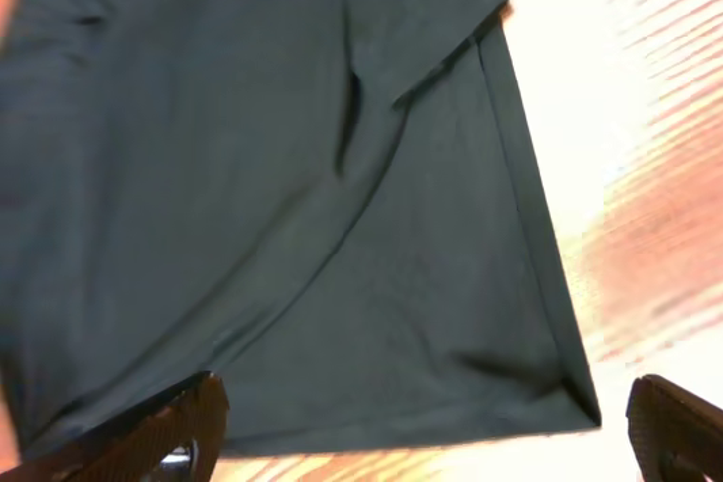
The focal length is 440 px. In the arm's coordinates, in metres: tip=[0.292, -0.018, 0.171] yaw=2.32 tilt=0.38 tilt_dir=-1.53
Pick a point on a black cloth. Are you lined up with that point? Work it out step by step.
Black cloth: pixel (274, 221)
Spot straight below the gripper: (515, 243)
Gap right in the picture ≈ -0.171 m
Gap up in the picture ≈ 0.004 m
Picture right, in the arm's axes = (cos(yaw), sin(yaw)) = (cos(2.32), sin(2.32)) = (-0.681, 0.732)
Picture up, in the arm's axes = (-sin(yaw), cos(yaw)) = (-0.732, -0.681)
Move = gap right × picture right + gap up × picture up = -0.171 × (-0.681, 0.732) + 0.004 × (-0.732, -0.681) = (0.114, -0.128) m
Goal = tip + move = (0.292, -0.018) + (0.114, -0.128) = (0.406, -0.146) m
Length of the move = √(0.114² + (-0.128)²) = 0.171 m
Lined up (within 0.02 m)? 0.171 ≥ 0.02, so no
